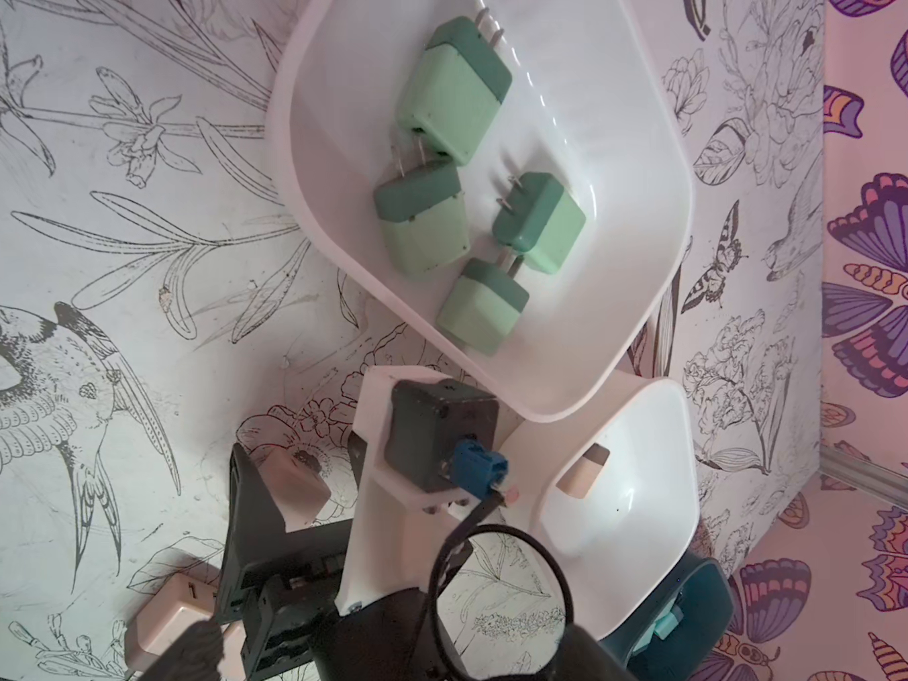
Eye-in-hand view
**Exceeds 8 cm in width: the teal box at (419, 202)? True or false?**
False.

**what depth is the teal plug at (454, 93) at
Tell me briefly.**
Somewhere near 21.6 cm.

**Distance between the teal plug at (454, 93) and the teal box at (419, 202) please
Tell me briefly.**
Roughly 4.9 cm in a straight line.

